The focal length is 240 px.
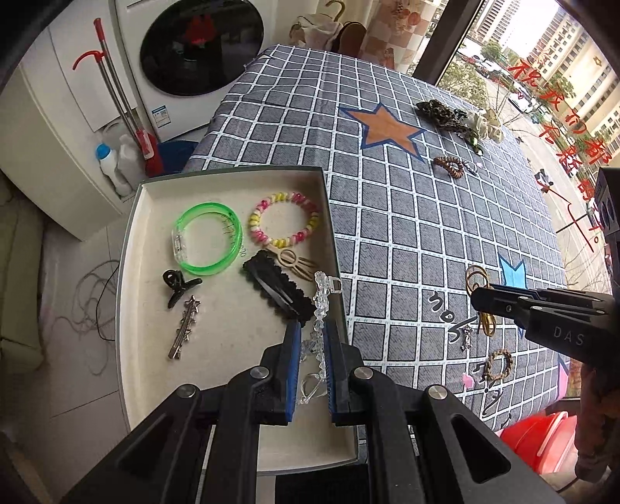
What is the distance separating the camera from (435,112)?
0.348 meters

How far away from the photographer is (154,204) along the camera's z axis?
238mm

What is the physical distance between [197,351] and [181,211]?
15.4 centimetres

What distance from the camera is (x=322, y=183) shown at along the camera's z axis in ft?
0.798

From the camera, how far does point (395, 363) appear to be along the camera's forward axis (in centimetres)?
22.2

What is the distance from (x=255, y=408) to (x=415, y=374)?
0.215 meters

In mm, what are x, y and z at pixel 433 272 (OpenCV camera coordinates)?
(146, 9, 263)

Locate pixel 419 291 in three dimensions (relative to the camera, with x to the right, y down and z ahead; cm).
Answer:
(12.1, 3.0, 25.2)

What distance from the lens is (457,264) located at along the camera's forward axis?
27.3 cm

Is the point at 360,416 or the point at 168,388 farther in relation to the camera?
the point at 168,388

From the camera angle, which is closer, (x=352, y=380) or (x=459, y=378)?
(x=352, y=380)

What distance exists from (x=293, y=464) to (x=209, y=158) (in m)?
0.353

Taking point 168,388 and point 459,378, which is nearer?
point 168,388

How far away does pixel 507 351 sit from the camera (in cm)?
23.7

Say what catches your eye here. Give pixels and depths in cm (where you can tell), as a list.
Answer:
- green bangle (207, 239)
- coiled hair tie (285, 218)
- black lace clip (279, 289)
- clear crystal chain (319, 306)
- tray (131, 248): 19.8 cm

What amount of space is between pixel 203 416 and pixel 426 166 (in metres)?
0.392

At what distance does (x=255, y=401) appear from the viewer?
0.214 ft

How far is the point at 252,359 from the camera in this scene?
0.663 ft
